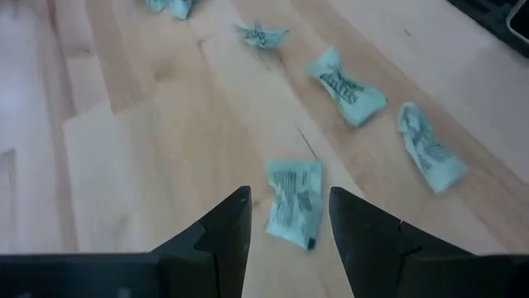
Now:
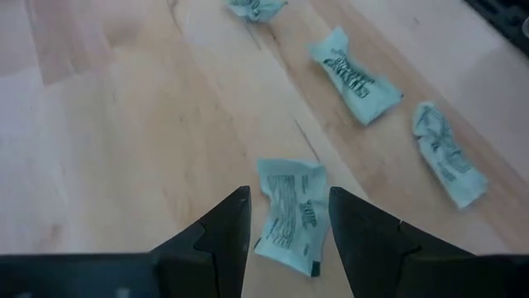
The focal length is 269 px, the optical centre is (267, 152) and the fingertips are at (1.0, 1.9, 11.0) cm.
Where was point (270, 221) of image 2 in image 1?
[275, 207]
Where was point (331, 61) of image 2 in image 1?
[326, 75]
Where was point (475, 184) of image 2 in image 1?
[453, 170]
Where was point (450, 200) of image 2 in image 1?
[428, 186]
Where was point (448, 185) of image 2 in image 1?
[426, 173]
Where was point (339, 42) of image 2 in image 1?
[332, 59]
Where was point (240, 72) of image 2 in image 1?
[253, 91]
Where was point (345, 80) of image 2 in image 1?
[337, 90]
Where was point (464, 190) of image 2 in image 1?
[440, 177]
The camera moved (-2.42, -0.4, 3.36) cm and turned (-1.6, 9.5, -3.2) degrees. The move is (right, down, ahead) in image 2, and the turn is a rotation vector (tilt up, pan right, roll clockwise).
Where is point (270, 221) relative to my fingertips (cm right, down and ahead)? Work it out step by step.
Same point in image 1: (275, 207)
Lens distortion: small
Without the rotation = (275, 207) rotated by (1.6, -9.5, 3.2) degrees = (227, 199)
Parallax in x = 227 - 270 = -43 px
Pixels from centre = 227 - 267 = -40 px
Depth = (focal length * move right - pixels from centre * move ahead) / parallax = (269 * (-2.42) - (-40) * 3.36) / (-43) = (-650.98 - (-134.4)) / (-43) = -516.58 / (-43) = 12.0 cm
Right of the camera = (x - centre x) * depth / focal length = (270 - 267) * 12.0 / 269 = 0.1 cm
Down from the camera = (y - centre y) * depth / focal length = (221 - 152) * 12.0 / 269 = 3.1 cm
Offset = (right, down, depth) - fingertips = (0.1, 3.1, 12.0) - (1.0, 1.9, 11.0) = (-0.9, 1.2, 1.0) cm
If I closed now, would that point be between the fingertips? maybe
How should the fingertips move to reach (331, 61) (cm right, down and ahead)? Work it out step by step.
Same point in image 1: (326, 75)
Lens distortion: small
Without the rotation = (326, 75) rotated by (1.6, -9.5, 3.2) degrees = (285, 71)
Parallax in x = 285 - 331 = -46 px
Pixels from centre = 285 - 267 = 18 px
Depth = (focal length * move right - pixels from centre * move ahead) / parallax = (269 * (-2.42) - 18 * 3.36) / (-46) = (-650.98 - 60.48) / (-46) = -711.46 / (-46) = 15.5 cm
Right of the camera = (x - centre x) * depth / focal length = (331 - 267) * 15.5 / 269 = 3.7 cm
Down from the camera = (y - centre y) * depth / focal length = (61 - 152) * 15.5 / 269 = -5.2 cm
Offset = (right, down, depth) - fingertips = (3.7, -5.2, 15.5) - (1.0, 1.9, 11.0) = (2.7, -7.1, 4.5) cm
If I closed now, would that point be between the fingertips? no
